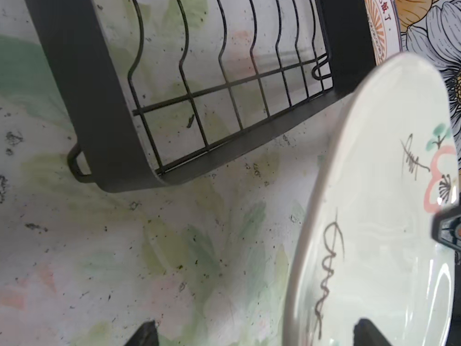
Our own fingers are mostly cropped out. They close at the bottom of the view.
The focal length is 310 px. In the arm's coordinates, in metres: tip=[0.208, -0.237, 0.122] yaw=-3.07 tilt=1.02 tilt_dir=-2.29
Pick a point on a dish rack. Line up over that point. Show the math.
Dish rack: pixel (184, 84)
Going straight down, the gripper lands at: (256, 342)
Gap right in the picture ≈ 0.046 m (measured in the arm's xy plane; from this camera angle, the point appears left of the landing spot)
Gap up in the picture ≈ 0.122 m
Picture right, in the arm's axes = (cos(yaw), sin(yaw)) = (cos(-3.07), sin(-3.07)) = (-0.997, -0.072)
Picture up, in the arm's axes = (-sin(yaw), cos(yaw)) = (0.072, -0.997)
Move = gap right · picture right + gap up · picture up = 0.046 · (-0.997, -0.072) + 0.122 · (0.072, -0.997) = (-0.037, -0.125) m
Goal = tip + move = (0.208, -0.237) + (-0.037, -0.125) = (0.171, -0.362) m
Length of the move = √((-0.037)² + (-0.125)²) = 0.130 m
Already lined up (within 0.02 m)? 0.130 ≥ 0.02, so no
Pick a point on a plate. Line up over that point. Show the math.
Plate: pixel (372, 268)
Going straight down, the gripper lands at: (256, 342)
Gap right in the picture ≈ 0.053 m
Gap up in the picture ≈ 0.015 m
Picture right, in the arm's axes = (cos(yaw), sin(yaw)) = (cos(-3.07), sin(-3.07)) = (-0.997, -0.072)
Picture up, in the arm's axes = (-sin(yaw), cos(yaw)) = (0.072, -0.997)
Move = gap right · picture right + gap up · picture up = 0.053 · (-0.997, -0.072) + 0.015 · (0.072, -0.997) = (-0.052, -0.019) m
Goal = tip + move = (0.208, -0.237) + (-0.052, -0.019) = (0.156, -0.256) m
Length of the move = √((-0.052)² + (-0.019)²) = 0.055 m
Already lined up (within 0.02 m)? 0.055 ≥ 0.02, so no
